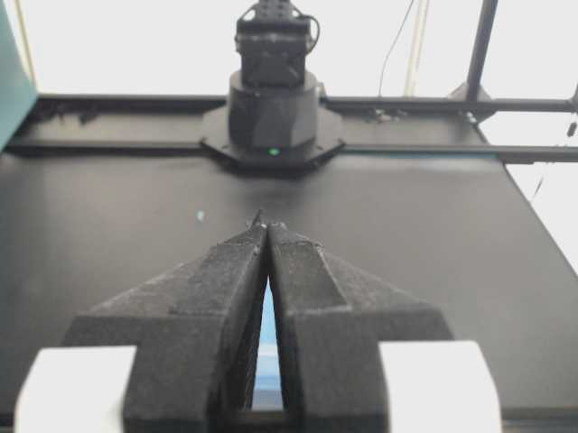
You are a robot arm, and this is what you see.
The camera is separated from point (478, 48) by 93.2cm.
The actual distance between point (87, 193) and point (479, 107) is close to 64.3cm.
From the viewpoint of this photo, point (87, 193) is 70.5cm away.
The distance from point (478, 48) to point (51, 283) is 74.4cm.
Point (228, 172) appears at a camera distance of 75.9cm.
The camera is separated from point (51, 283) by 55.1cm.
The depth at point (479, 107) is 95.9cm.
